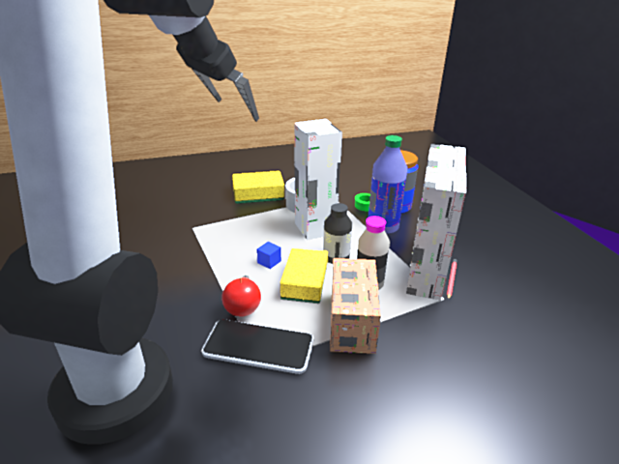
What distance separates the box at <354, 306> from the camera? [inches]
About 24.4 in.
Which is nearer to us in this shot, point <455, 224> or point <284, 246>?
Point <455, 224>.
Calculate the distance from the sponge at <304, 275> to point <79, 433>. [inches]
About 14.7 in.
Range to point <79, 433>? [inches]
About 20.2 in.
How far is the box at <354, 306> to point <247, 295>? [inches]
About 6.5 in.
